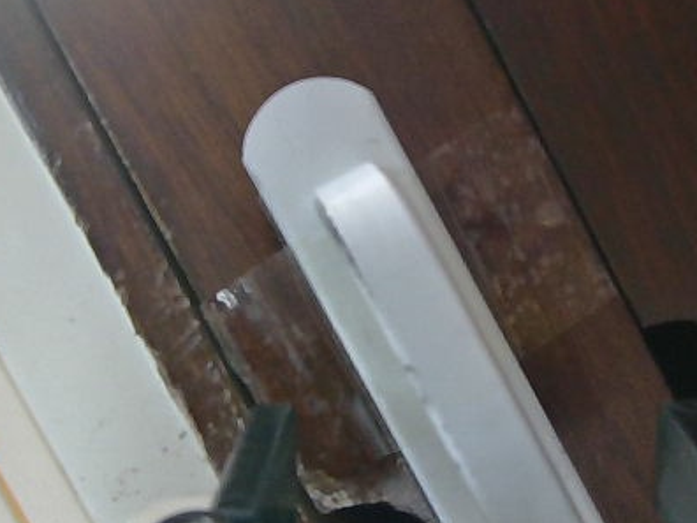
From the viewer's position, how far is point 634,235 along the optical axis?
175 millimetres

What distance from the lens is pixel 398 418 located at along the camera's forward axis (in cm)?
16.8

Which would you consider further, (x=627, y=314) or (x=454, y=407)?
(x=627, y=314)

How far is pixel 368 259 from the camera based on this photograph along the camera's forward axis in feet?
0.453

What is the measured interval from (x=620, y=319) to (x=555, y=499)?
1.99 inches

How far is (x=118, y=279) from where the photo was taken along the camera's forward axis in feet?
0.560

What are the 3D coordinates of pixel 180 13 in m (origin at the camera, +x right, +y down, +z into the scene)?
(-0.034, -0.051, 0.168)

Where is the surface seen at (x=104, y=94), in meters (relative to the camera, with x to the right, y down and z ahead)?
(-0.049, -0.034, 0.169)

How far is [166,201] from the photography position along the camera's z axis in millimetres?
170

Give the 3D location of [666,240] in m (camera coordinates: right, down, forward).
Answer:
(0.069, -0.005, 0.176)

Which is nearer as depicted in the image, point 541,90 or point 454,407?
point 454,407

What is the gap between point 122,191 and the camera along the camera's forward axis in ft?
0.558

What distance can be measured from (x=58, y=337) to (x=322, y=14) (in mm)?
87

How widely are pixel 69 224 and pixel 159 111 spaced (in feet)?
0.101

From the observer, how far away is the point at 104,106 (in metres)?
0.169

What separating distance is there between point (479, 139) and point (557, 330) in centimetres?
4.4

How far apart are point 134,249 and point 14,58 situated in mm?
45

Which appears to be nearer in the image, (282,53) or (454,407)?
(454,407)

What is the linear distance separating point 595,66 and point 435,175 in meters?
0.043

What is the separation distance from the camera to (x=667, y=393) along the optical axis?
6.94 inches

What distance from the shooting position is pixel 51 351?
0.585 ft
